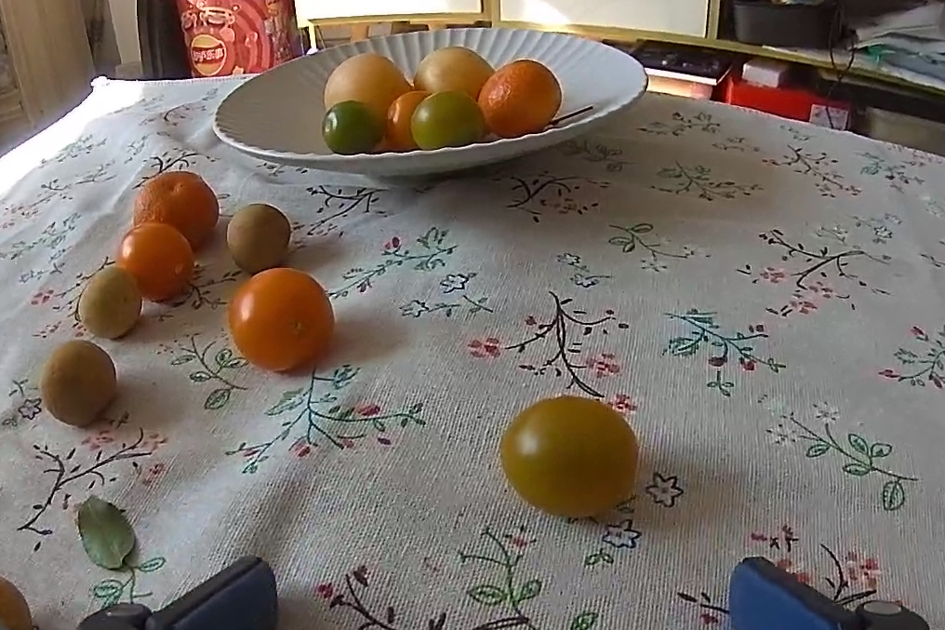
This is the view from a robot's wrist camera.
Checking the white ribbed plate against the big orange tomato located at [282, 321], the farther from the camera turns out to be the white ribbed plate.
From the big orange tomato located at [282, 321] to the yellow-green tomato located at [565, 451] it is 95 mm.
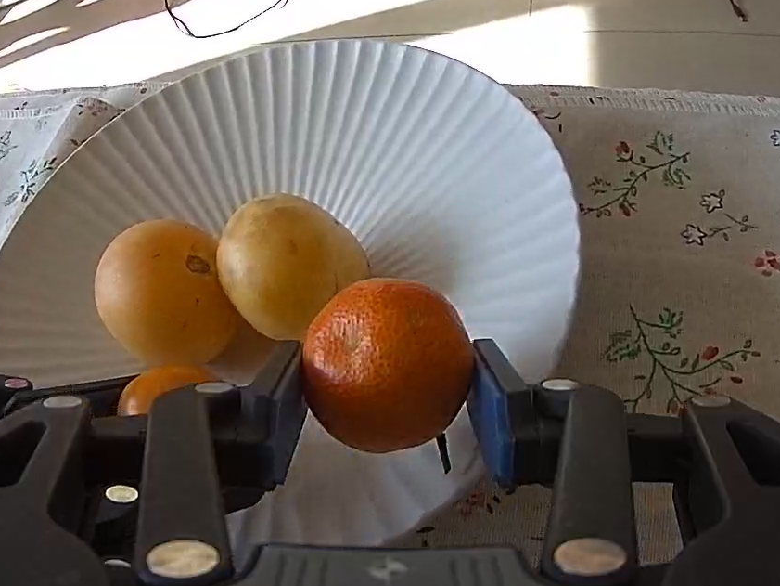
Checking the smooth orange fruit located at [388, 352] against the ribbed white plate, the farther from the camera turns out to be the ribbed white plate.
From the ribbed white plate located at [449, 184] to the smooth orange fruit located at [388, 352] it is 113 mm.
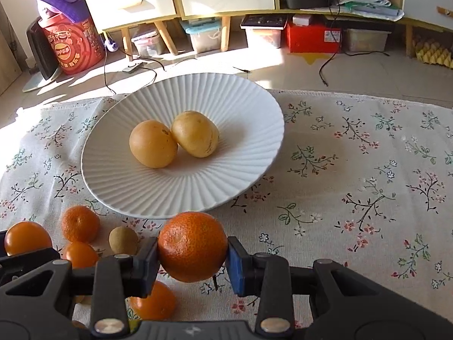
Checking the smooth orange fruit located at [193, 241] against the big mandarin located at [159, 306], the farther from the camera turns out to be the big mandarin.
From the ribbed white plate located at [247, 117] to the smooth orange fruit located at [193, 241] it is 195 mm.
